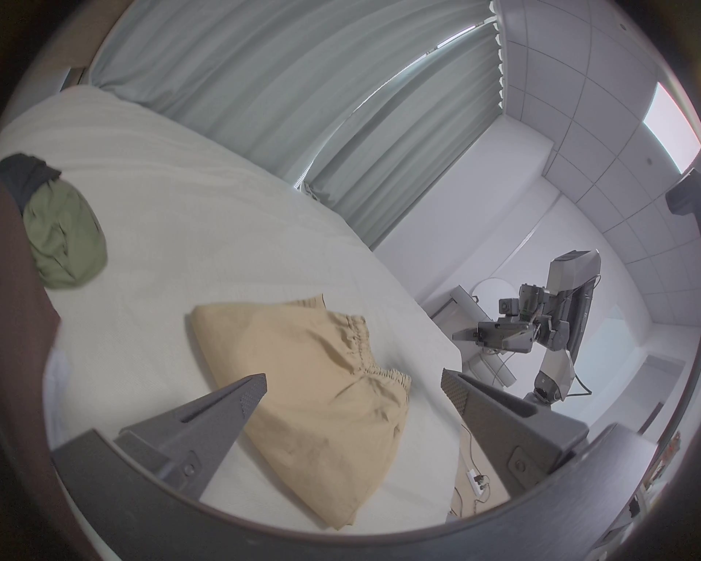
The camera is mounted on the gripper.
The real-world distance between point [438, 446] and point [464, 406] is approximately fourteen inches.
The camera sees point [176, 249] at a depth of eight inches.
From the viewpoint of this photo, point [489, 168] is sixty-seven inches away.
